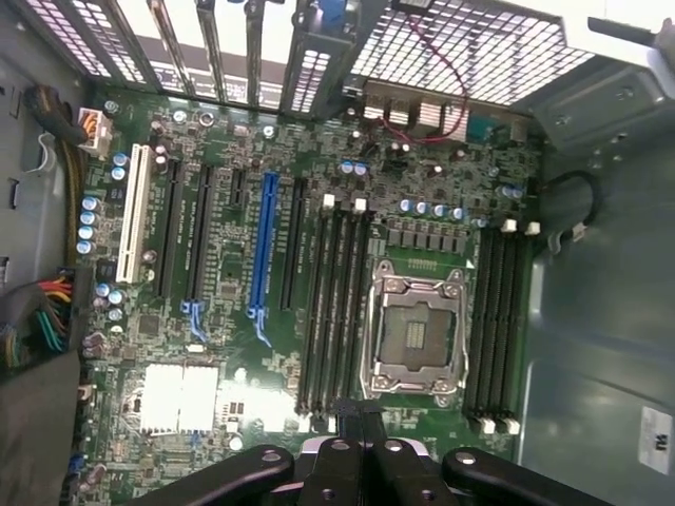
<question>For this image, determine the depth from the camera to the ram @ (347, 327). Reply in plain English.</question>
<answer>Its depth is about 292 mm.</answer>
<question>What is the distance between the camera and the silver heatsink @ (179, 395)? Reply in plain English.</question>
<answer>Depth: 266 mm.</answer>
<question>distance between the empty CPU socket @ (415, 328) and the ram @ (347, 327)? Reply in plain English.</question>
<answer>Around 50 mm, point to point.</answer>
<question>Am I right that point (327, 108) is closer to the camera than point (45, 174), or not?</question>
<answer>No</answer>
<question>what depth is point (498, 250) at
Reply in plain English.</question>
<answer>Depth: 314 mm.</answer>
